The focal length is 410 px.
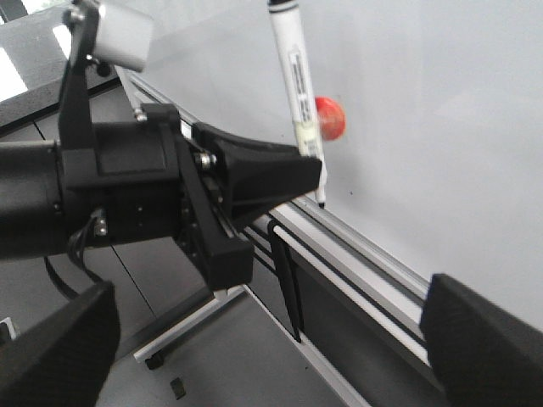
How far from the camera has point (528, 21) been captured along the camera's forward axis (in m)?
0.170

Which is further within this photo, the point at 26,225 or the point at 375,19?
the point at 375,19

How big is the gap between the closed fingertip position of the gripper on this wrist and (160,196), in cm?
10.8

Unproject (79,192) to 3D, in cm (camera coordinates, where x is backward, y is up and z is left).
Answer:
(-18.6, 0.1, 8.7)

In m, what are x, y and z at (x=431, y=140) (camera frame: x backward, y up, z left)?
(-0.243, 0.032, -0.091)

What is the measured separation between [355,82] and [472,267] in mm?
141

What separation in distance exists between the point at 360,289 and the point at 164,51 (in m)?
0.396

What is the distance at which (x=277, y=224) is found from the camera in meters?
0.545

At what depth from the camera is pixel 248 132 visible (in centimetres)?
45.6

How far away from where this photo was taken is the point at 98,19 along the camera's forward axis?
0.167 m

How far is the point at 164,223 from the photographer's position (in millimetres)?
213

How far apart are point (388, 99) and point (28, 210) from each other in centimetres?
20.1

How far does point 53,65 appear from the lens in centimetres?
82.9

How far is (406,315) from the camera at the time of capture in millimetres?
355

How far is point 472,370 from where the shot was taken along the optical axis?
0.306ft

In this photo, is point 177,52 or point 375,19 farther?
point 177,52

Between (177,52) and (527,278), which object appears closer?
(527,278)

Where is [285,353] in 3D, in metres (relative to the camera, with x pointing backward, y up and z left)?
(-1.226, -0.465, -0.031)

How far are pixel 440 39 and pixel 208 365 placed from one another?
121.9cm

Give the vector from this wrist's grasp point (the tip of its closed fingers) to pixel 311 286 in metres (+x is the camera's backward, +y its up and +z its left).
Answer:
(-0.450, -0.093, -0.050)

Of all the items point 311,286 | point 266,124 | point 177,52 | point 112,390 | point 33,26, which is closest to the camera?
point 266,124

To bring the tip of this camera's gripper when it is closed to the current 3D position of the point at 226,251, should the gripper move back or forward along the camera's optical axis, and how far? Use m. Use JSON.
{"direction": "forward", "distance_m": 0.054}

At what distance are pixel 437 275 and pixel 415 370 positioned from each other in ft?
1.212

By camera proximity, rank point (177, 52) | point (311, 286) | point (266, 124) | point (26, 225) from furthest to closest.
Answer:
point (311, 286)
point (177, 52)
point (266, 124)
point (26, 225)

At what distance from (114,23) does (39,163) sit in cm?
7.0

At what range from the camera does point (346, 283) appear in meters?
0.451

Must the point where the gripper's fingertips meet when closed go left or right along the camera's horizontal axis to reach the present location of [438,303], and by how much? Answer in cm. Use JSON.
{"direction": "right", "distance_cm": 4.1}
